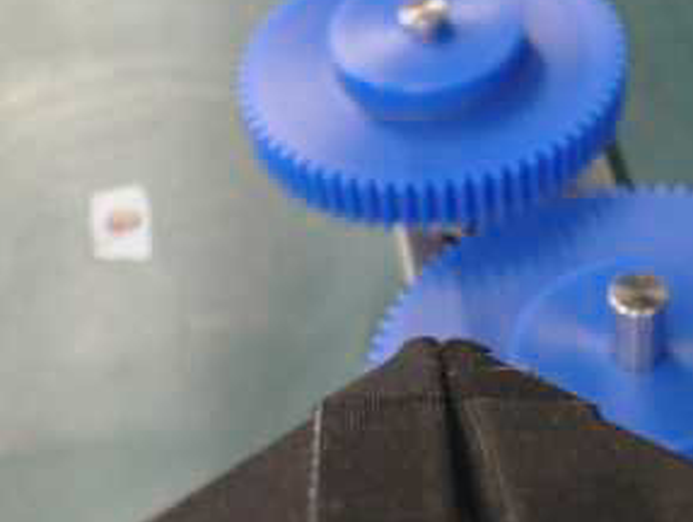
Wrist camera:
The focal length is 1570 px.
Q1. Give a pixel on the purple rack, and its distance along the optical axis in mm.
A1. not in this picture

